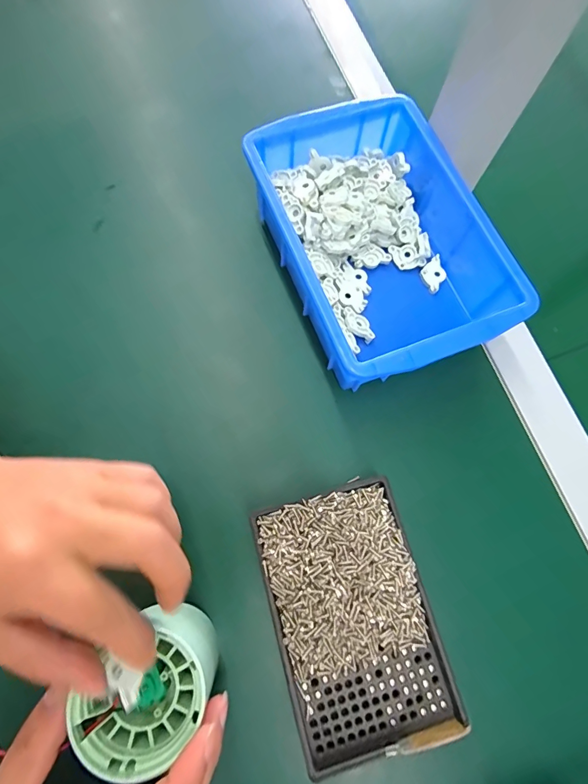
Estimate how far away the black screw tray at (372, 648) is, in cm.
22.6
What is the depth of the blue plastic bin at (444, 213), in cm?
28.7
